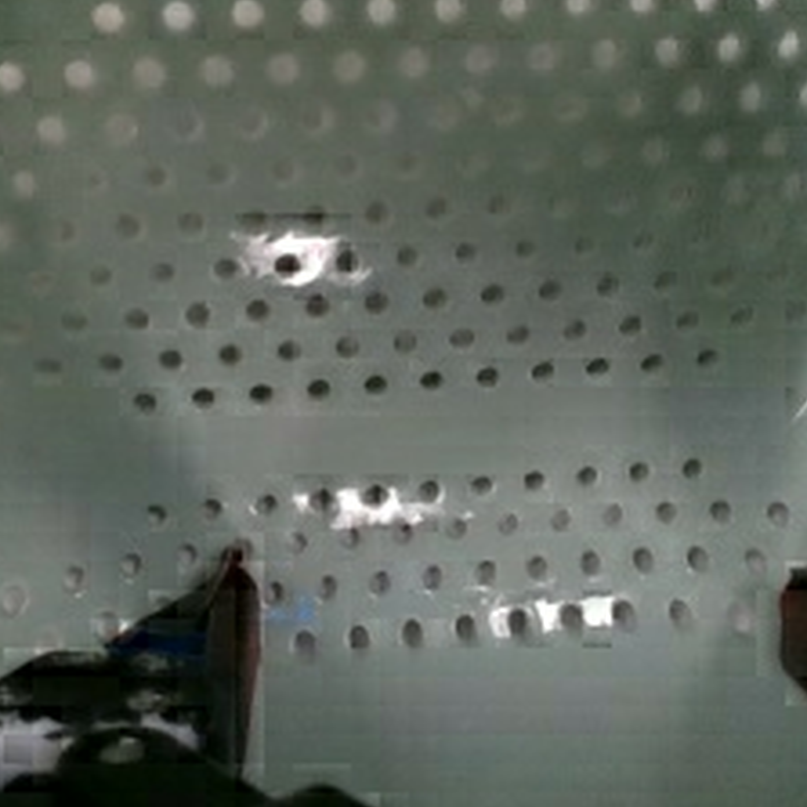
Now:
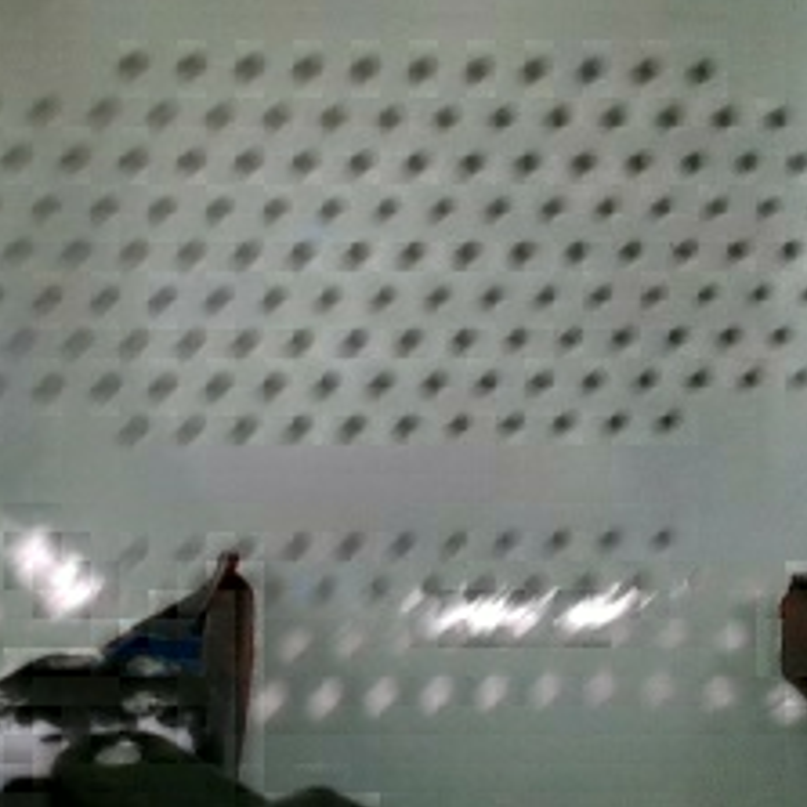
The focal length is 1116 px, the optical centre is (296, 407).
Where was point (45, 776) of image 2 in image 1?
on the gripper
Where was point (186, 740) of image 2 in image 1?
on the gripper
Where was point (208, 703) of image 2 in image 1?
on the gripper
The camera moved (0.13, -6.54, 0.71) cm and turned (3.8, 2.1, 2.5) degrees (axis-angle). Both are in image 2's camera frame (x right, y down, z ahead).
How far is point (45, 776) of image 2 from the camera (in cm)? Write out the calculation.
In image 1: it moves with the camera, so can't triangulate
Depth: about 10.7 cm
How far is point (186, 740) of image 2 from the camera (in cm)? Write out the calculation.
In image 1: it moves with the camera, so can't triangulate
Depth: about 10.9 cm
